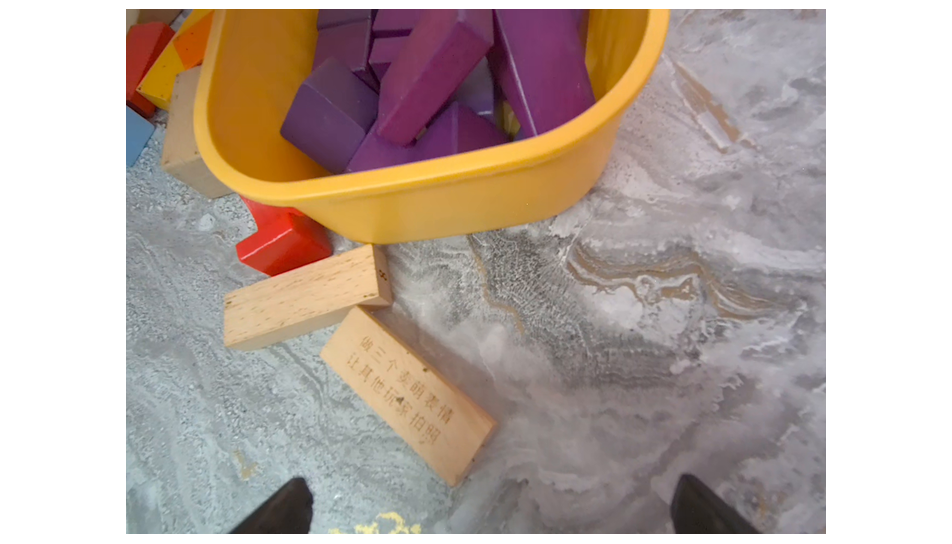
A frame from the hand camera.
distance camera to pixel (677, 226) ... 6.0 inches
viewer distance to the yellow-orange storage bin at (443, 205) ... 5.2 inches
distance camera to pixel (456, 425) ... 5.2 inches
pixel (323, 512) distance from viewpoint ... 5.8 inches
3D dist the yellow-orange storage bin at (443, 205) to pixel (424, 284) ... 1.9 inches
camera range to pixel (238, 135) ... 5.7 inches
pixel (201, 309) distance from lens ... 7.6 inches
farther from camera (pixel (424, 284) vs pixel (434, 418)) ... pixel (424, 284)
